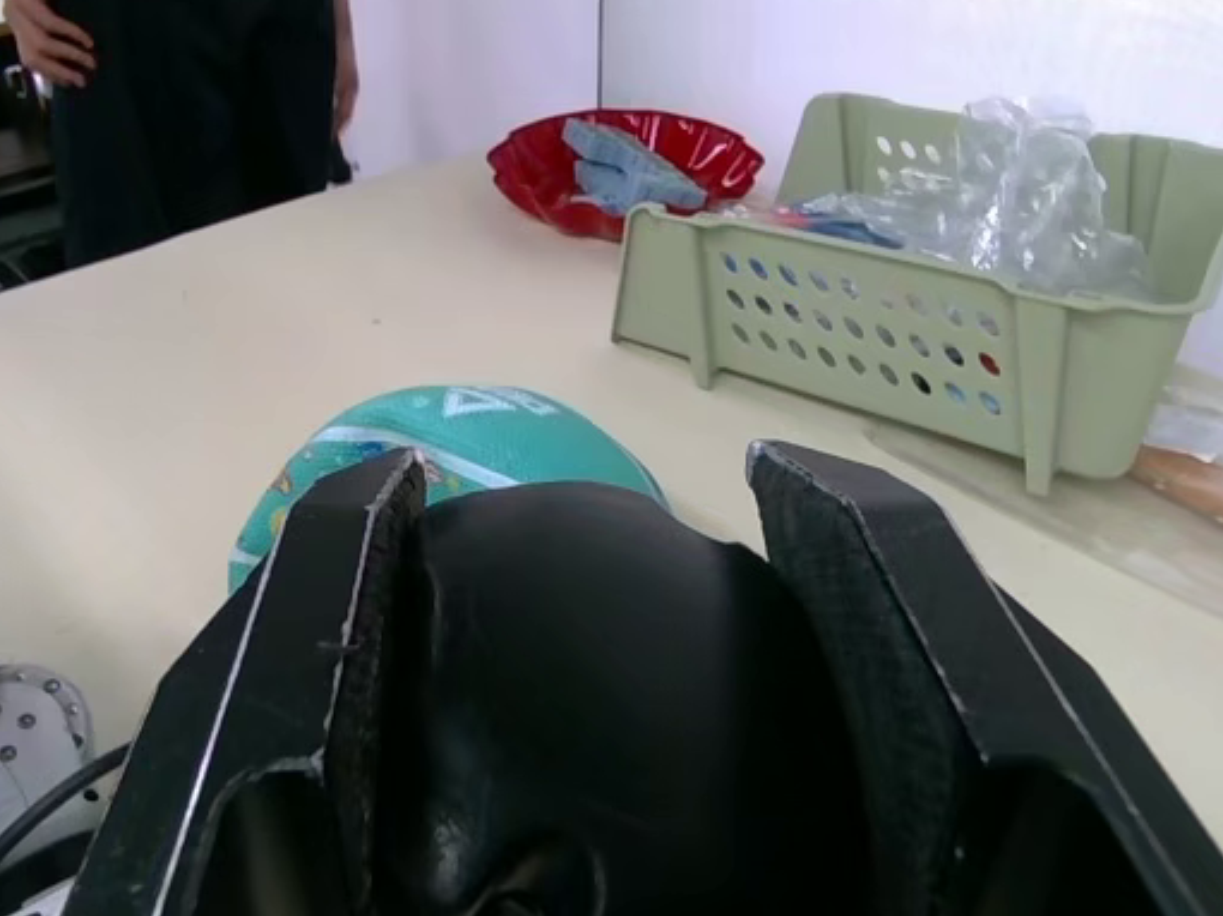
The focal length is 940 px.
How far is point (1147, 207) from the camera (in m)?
0.589
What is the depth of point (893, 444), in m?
0.542
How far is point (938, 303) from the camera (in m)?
0.496
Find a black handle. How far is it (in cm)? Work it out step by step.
Position in the image: (581, 725)
Edge pixels: (387, 740), (847, 740)
Size in pixels = 847 − 387 = 460 px
Real size ≈ 3.5 cm
Depth = focal length × real size ÷ size in pixels = 940 × 3.5 ÷ 460 = 7.2 cm
